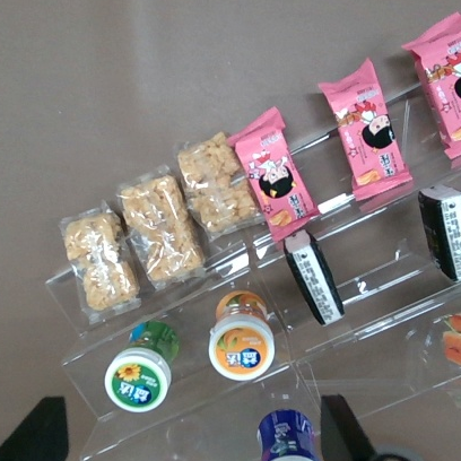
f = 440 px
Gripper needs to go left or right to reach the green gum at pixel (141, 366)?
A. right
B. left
B. left
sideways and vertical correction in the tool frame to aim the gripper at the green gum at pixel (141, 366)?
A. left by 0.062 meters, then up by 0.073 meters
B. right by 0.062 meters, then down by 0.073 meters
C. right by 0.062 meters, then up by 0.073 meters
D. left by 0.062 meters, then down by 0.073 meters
D. left by 0.062 meters, then down by 0.073 meters
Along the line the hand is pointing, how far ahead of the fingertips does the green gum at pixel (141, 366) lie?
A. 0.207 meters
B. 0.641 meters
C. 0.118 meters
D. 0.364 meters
A. 0.207 meters
